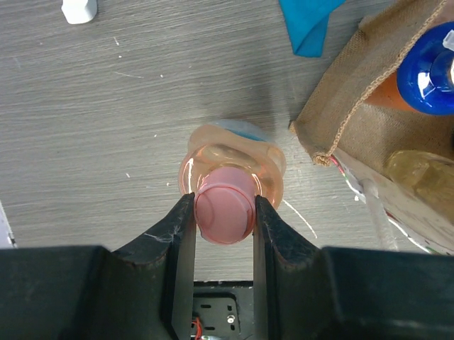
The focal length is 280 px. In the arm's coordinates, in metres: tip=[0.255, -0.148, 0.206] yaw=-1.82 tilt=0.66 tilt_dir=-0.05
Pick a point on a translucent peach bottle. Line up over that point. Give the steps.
Translucent peach bottle: at (232, 164)
Going straight down, the gripper lands at: (222, 202)
Error right in the picture ≈ 0.002 m
Error up in the picture ≈ 0.017 m
Picture right, in the arm's axes = (cos(yaw), sin(yaw)) = (cos(-1.82), sin(-1.82)) = (-0.247, -0.969)
Picture up, in the arm's axes = (-sin(yaw), cos(yaw)) = (0.969, -0.247)
Move = error right * picture right + error up * picture up = 0.002 * (-0.247, -0.969) + 0.017 * (0.969, -0.247) = (0.016, -0.006) m
New position = tip + move = (0.255, -0.148) + (0.016, -0.006) = (0.271, -0.154) m
Length of the move = sqrt(0.016^2 + (-0.006)^2) = 0.017 m
Already lined up (within 0.02 m)? 0.017 < 0.02, so yes
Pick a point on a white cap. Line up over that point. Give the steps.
White cap: at (78, 10)
Going straight down, the gripper lands at: (222, 202)
Error right in the picture ≈ -0.188 m
Error up in the picture ≈ 0.147 m
Picture right, in the arm's axes = (cos(yaw), sin(yaw)) = (cos(-1.82), sin(-1.82)) = (-0.247, -0.969)
Picture up, in the arm's axes = (-sin(yaw), cos(yaw)) = (0.969, -0.247)
Move = error right * picture right + error up * picture up = -0.188 * (-0.247, -0.969) + 0.147 * (0.969, -0.247) = (0.189, 0.146) m
New position = tip + move = (0.255, -0.148) + (0.189, 0.146) = (0.444, -0.002) m
Length of the move = sqrt(0.189^2 + 0.146^2) = 0.239 m
Already lined up (within 0.02 m)? 0.239 >= 0.02, so no
